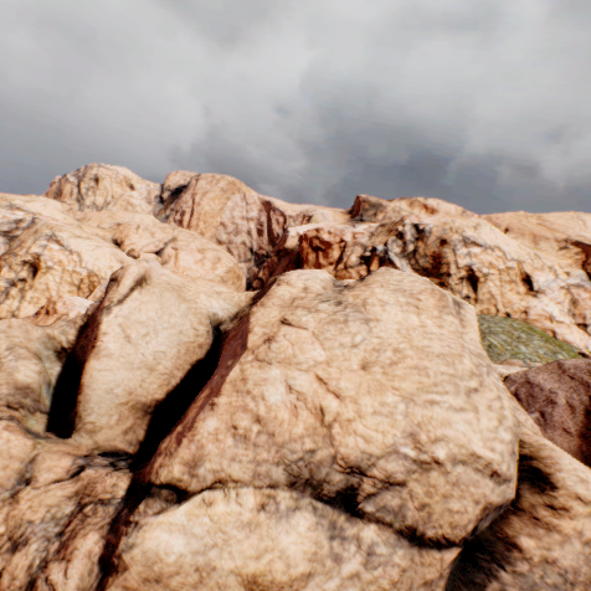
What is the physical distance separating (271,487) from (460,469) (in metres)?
1.36

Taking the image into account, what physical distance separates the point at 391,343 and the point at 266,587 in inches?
81.3

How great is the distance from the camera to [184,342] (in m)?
5.95

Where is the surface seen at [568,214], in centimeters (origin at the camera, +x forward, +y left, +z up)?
(7236, -4777, 1417)

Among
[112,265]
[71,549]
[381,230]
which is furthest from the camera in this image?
[381,230]

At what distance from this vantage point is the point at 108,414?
498 cm

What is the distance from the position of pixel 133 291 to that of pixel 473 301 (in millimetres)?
57357

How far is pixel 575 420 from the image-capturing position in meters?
5.38

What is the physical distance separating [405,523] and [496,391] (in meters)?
1.27

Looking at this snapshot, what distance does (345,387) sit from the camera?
10.6ft

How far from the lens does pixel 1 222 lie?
46982mm

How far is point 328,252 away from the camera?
64873 mm

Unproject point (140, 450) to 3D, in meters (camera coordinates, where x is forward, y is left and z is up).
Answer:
(4.97, 1.99, -1.99)

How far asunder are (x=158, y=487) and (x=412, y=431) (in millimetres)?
1995

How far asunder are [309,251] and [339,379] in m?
64.6

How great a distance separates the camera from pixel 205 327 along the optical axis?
629cm

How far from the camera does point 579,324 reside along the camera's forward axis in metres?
57.8

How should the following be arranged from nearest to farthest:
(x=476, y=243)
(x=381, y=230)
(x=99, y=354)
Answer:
(x=99, y=354) < (x=476, y=243) < (x=381, y=230)

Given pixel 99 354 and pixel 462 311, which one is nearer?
pixel 462 311

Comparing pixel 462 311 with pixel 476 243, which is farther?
pixel 476 243

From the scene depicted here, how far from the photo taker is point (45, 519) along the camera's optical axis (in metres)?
3.48

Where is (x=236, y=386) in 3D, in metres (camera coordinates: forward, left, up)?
(3.47, 0.53, -0.81)

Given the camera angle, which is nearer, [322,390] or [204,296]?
[322,390]
